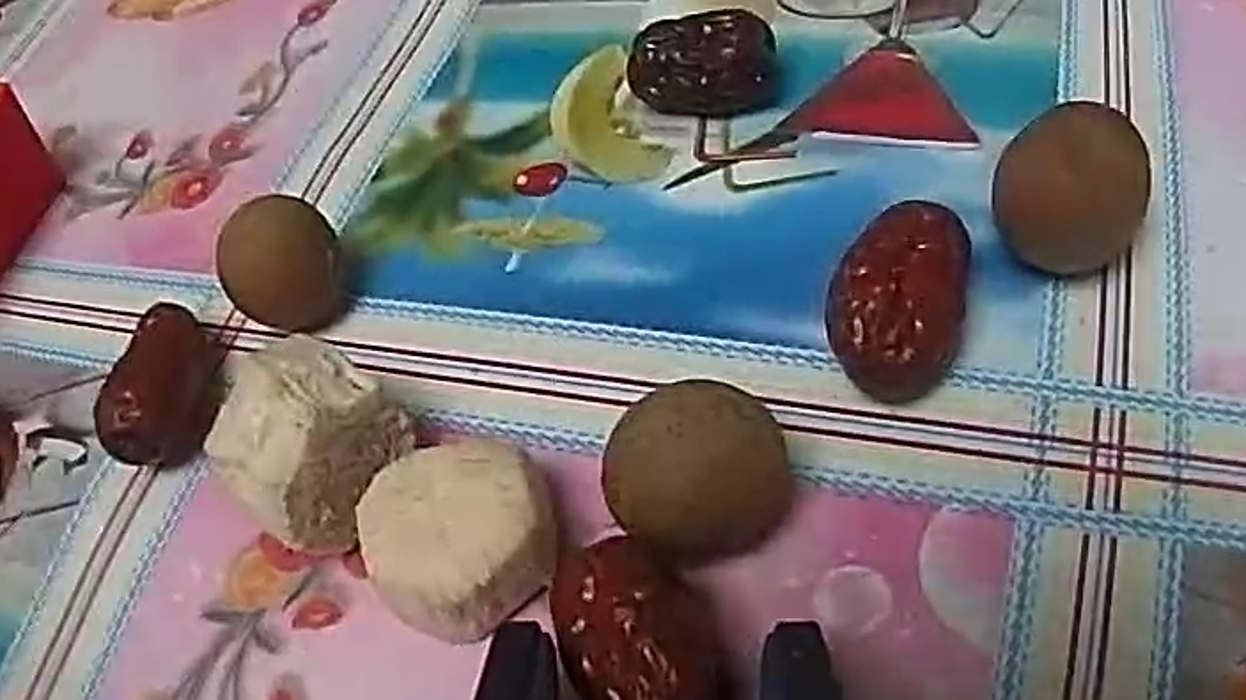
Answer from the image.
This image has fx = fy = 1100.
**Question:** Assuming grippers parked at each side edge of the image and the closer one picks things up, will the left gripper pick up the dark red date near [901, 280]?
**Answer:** No

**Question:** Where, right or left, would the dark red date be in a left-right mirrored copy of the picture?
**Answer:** Left

